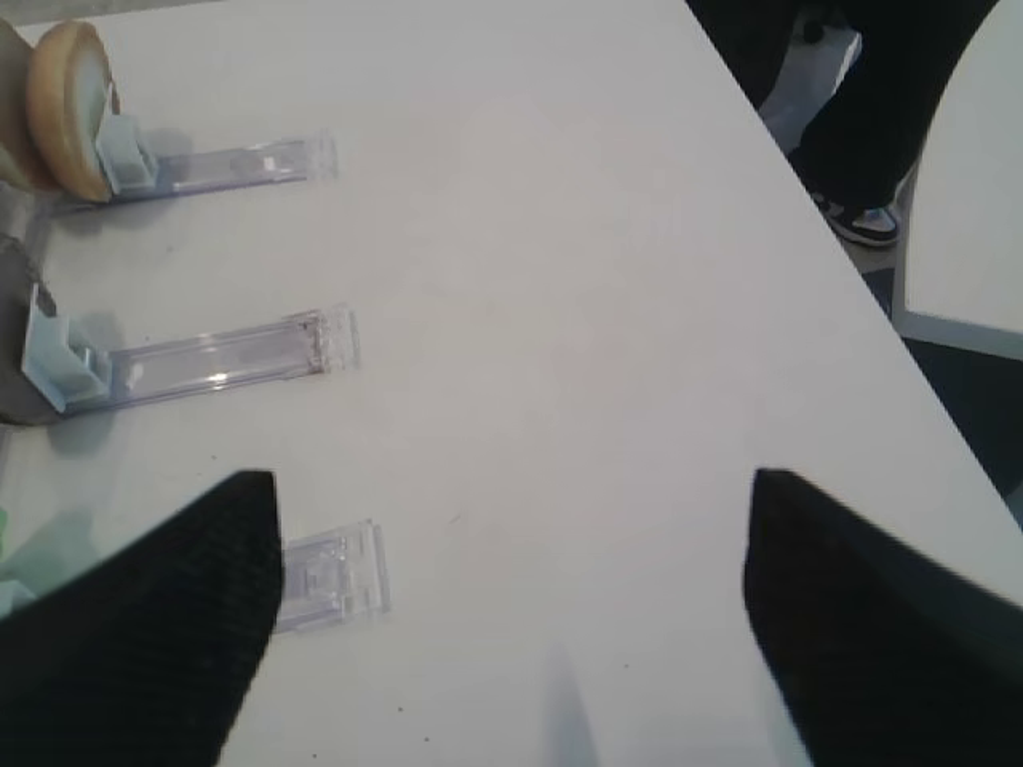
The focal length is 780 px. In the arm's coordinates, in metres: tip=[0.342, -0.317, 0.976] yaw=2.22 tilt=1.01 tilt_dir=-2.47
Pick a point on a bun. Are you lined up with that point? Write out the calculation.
Bun: at (69, 88)
Going straight down, the gripper lands at: (532, 746)
Error right in the image ≈ -0.198 m
Error up in the image ≈ 0.248 m
Image right, in the arm's axes = (cos(yaw), sin(yaw)) = (cos(2.22), sin(2.22)) = (-0.605, 0.797)
Image up, in the arm's axes = (-sin(yaw), cos(yaw)) = (-0.797, -0.605)
Move = error right * image right + error up * image up = -0.198 * (-0.605, 0.797) + 0.248 * (-0.797, -0.605) = (-0.078, -0.308) m
New position = tip + move = (0.342, -0.317) + (-0.078, -0.308) = (0.264, -0.625) m
Length of the move = sqrt((-0.078)^2 + (-0.308)^2) = 0.318 m
Lined up (within 0.02 m)? 0.318 >= 0.02, so no
